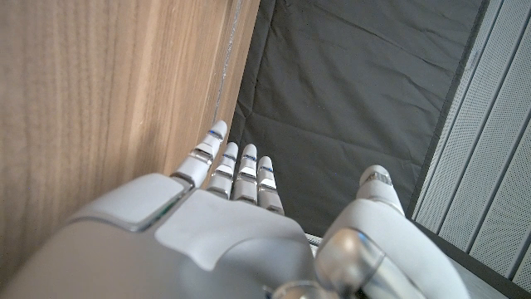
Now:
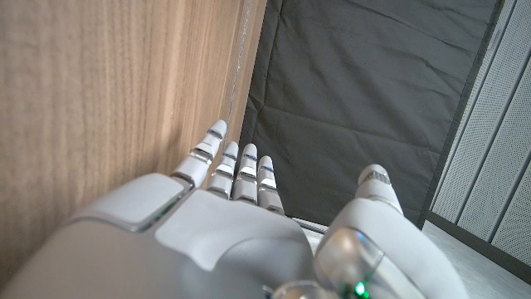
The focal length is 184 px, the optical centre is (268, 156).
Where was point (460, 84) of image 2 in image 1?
[439, 101]
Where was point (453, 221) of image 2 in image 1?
[435, 231]
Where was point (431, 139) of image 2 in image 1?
[413, 153]
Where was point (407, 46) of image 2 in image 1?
[392, 63]
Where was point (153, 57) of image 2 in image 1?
[118, 68]
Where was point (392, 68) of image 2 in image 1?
[377, 83]
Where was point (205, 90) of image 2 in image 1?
[183, 99]
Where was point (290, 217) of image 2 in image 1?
hidden
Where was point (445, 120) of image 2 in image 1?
[426, 134]
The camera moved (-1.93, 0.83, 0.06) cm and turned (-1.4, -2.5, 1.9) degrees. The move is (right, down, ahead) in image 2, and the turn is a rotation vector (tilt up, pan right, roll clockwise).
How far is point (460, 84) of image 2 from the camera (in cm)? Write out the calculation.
Match in image 1: (439, 101)
Lens distortion: small, but non-square pixels can throw off triangulation
Depth ≈ 70.5 cm
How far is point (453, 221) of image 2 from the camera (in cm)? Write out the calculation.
Match in image 1: (435, 231)
Lens distortion: small
With the camera's turn undone = (435, 231) rotated by (1.4, 2.5, -1.9) degrees = (451, 223)
Parallax in x = 451 - 453 = -2 px, too small to triangulate
Depth ≈ 130.3 cm
